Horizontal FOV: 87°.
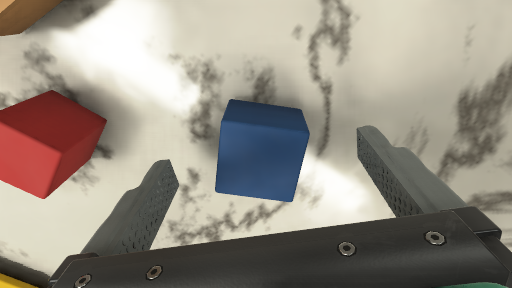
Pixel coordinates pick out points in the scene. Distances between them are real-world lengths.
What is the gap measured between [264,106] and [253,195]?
0.189ft

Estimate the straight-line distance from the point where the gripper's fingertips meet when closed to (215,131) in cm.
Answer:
4.8

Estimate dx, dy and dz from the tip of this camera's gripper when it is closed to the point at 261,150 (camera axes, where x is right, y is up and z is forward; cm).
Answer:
(-0.1, 0.5, -0.9)

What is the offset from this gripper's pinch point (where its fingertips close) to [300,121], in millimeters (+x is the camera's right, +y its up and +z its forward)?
(23, 22, -2)

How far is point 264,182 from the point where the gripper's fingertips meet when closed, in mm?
15

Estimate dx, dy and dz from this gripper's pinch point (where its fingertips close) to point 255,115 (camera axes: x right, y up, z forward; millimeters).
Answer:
(-4, 25, -4)

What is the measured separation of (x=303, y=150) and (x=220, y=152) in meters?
0.047

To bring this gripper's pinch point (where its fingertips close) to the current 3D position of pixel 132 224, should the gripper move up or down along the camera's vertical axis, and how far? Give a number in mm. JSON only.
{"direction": "down", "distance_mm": 26}

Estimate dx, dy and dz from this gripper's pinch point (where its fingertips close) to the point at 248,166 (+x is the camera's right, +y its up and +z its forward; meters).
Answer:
(-0.008, -0.005, -0.004)

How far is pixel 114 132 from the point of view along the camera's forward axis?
0.648 ft

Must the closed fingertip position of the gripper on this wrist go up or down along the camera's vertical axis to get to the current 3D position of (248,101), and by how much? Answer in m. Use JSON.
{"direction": "up", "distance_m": 0.037}

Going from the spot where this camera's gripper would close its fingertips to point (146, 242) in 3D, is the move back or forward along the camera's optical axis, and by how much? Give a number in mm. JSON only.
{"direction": "back", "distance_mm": 39}

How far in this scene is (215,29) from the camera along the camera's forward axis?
16.4 cm

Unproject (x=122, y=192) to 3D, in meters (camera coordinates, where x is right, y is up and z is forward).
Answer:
(-0.109, -0.040, 0.222)

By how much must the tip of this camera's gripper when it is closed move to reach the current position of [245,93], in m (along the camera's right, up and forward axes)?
(-0.011, 0.042, 0.017)

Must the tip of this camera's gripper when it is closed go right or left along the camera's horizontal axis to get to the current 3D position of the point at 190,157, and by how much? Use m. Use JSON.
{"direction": "left", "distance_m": 0.053}

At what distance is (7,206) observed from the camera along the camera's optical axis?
0.232 meters

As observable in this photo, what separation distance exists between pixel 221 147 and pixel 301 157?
4.6 cm

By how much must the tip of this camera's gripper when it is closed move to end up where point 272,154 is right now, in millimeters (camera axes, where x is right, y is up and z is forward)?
(5, 2, -8)

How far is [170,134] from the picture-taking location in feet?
0.646
